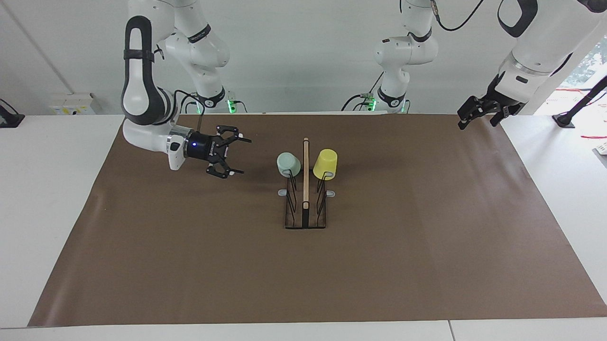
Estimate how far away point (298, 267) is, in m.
0.87
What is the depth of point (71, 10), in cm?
143.8
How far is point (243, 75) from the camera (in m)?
1.81
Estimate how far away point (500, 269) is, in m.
0.88
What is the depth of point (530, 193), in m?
1.04
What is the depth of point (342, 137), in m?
1.18
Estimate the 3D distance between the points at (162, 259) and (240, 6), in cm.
125.2
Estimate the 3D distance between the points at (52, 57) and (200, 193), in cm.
142.0
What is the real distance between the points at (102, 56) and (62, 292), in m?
1.39
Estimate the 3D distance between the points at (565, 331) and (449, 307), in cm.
30.9
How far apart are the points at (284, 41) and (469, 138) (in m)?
1.08
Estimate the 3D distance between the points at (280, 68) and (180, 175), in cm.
100.6
